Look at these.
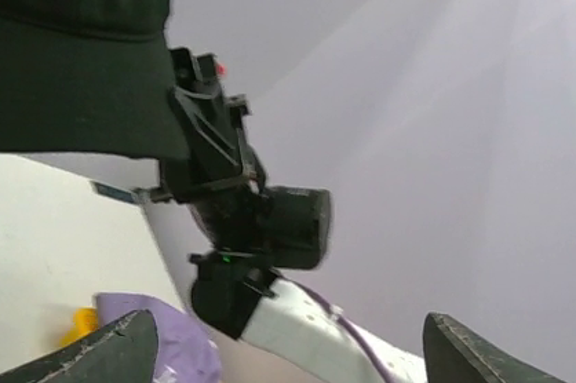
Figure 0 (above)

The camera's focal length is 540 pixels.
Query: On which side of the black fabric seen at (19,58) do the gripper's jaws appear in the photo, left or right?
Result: right
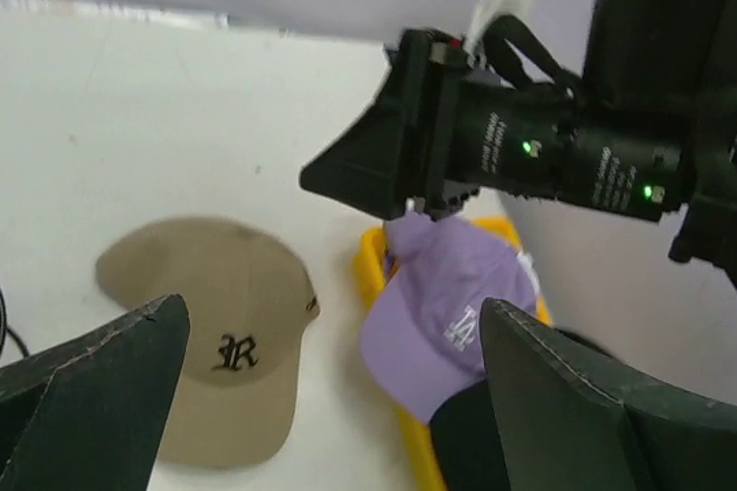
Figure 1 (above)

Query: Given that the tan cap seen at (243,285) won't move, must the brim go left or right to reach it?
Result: left
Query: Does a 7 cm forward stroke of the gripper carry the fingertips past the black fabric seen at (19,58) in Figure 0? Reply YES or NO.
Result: NO
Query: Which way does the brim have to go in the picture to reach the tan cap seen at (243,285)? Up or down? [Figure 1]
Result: up
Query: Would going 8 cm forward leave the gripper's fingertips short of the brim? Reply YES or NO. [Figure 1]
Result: YES
